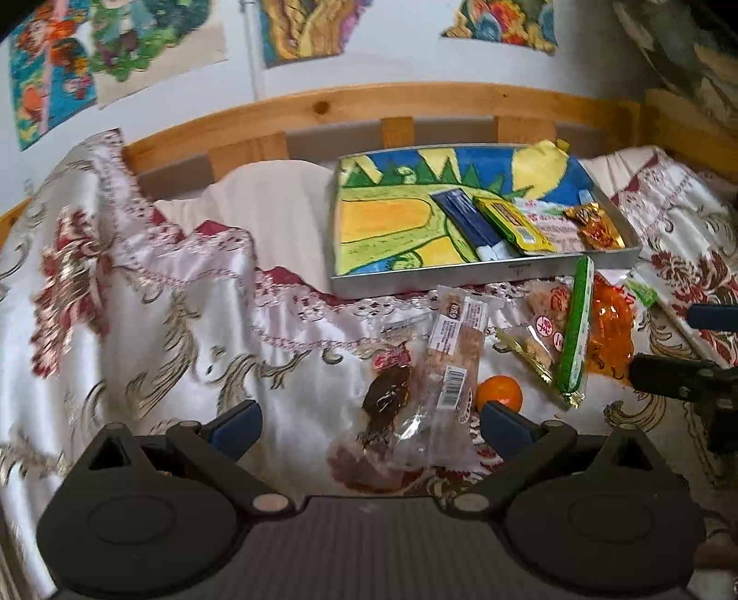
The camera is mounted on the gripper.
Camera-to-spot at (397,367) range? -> approx. 245 millimetres
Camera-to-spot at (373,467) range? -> approx. 201 millimetres
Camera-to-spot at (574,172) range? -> approx. 397 millimetres
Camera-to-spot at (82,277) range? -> approx. 187 millimetres
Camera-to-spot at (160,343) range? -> approx. 233 millimetres
